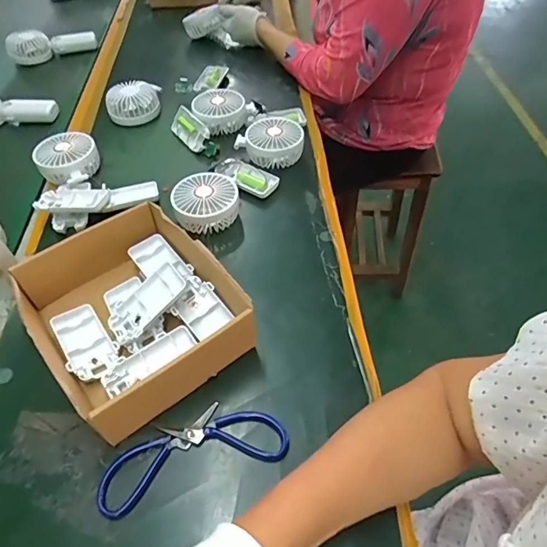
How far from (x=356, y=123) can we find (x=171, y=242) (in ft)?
1.71

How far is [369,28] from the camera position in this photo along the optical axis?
2.179ft

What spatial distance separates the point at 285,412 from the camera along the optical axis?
1.398ft

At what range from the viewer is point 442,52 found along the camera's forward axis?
0.76 m

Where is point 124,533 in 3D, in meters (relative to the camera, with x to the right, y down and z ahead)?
(-0.124, 0.216, 0.360)

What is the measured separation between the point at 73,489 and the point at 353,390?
273mm

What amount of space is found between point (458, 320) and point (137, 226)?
109.8 centimetres

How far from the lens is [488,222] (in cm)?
173.0

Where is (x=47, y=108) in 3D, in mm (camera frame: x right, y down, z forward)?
(-401, -293, 767)

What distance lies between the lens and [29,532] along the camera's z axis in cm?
36.2

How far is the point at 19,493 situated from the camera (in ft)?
1.25

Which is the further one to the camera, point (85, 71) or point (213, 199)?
point (85, 71)

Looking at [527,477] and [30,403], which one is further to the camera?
[30,403]

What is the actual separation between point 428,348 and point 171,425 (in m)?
1.13

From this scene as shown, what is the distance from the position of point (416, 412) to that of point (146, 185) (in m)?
0.47

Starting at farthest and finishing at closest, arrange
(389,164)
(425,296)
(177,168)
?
(425,296) → (389,164) → (177,168)

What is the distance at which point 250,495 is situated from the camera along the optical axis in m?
0.38

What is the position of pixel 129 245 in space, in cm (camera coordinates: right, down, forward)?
(-18.0, -3.5, 54.0)

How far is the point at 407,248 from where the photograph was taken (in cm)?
121.7

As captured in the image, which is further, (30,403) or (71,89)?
(71,89)

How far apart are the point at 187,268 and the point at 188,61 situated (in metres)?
0.61

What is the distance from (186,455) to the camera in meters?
0.40

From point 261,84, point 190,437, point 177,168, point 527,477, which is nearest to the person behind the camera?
point 527,477
